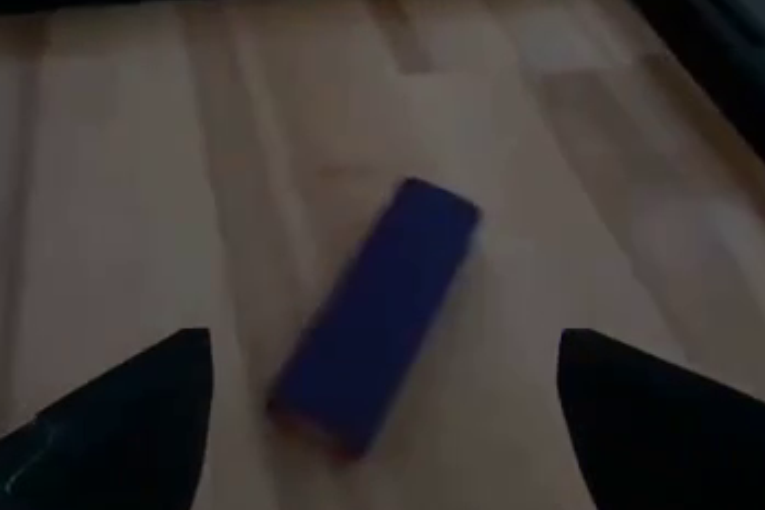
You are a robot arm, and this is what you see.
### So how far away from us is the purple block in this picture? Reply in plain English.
Measured from the camera, the purple block is 0.171 m away.

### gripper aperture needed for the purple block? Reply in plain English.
The breadth of the purple block is about 0.026 m.

